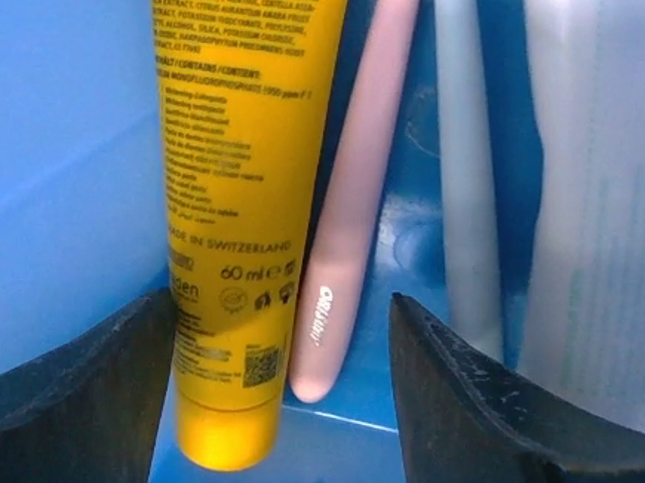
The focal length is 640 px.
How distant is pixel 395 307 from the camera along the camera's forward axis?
0.443ft

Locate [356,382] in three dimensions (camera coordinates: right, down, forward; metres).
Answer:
(0.009, 0.039, 0.179)

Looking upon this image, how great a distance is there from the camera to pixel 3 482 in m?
0.065

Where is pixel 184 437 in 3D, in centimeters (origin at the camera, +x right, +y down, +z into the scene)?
(-3.6, 5.1, 16.8)

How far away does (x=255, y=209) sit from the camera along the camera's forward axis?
13.4cm

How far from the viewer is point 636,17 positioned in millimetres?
101

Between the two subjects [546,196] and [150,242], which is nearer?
[546,196]

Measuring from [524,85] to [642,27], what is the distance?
0.093 ft

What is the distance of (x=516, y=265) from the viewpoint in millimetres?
145

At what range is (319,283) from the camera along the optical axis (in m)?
0.154

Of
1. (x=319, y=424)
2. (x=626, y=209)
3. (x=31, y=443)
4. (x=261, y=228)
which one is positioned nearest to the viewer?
(x=31, y=443)

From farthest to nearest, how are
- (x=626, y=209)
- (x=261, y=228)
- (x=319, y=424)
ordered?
(x=319, y=424)
(x=261, y=228)
(x=626, y=209)

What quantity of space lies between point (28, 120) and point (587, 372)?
0.111 m

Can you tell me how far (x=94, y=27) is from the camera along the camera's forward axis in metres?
0.115

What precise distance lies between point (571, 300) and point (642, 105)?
37mm

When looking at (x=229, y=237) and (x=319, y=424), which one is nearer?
(x=229, y=237)

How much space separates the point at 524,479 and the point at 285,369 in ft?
0.366

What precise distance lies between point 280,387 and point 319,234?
0.043 meters

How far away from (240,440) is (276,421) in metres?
0.011

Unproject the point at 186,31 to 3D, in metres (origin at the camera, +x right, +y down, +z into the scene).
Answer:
(-0.027, -0.042, 0.126)

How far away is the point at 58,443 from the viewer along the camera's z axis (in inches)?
3.13

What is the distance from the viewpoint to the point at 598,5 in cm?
10.2
